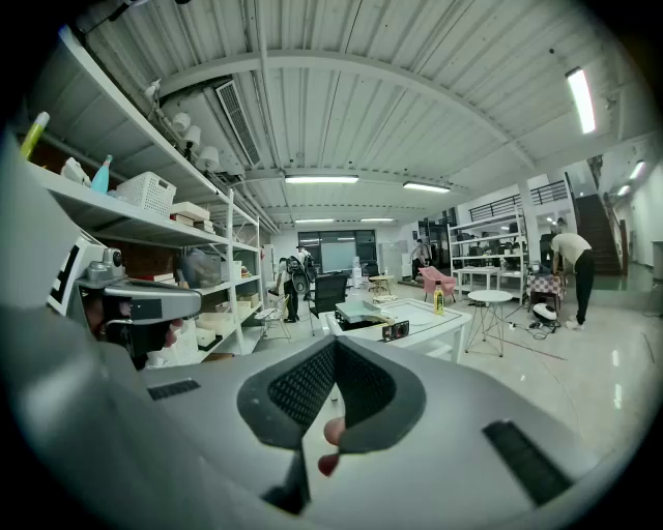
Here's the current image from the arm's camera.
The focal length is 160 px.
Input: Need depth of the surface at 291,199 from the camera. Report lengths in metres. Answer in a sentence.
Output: The picture puts the surface at 291,199 at a depth of 3.89m.
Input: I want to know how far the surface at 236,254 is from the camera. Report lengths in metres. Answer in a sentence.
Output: The distance from the camera to the surface at 236,254 is 2.37m.
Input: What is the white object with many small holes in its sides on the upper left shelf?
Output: It is a white plastic basket.
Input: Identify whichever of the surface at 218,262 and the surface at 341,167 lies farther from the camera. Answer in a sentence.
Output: Between the surface at 218,262 and the surface at 341,167, the one lying at greater depth is the surface at 341,167.
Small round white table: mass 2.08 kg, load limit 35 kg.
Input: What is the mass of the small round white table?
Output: 2.08 kg
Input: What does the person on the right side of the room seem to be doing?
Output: They seem to be bending over a small table to work on or handle something there.
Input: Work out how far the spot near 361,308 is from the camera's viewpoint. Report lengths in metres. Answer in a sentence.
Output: The spot near 361,308 has a depth from the camera of 0.81m.
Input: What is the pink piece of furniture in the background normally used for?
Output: It is normally used for sitting on.
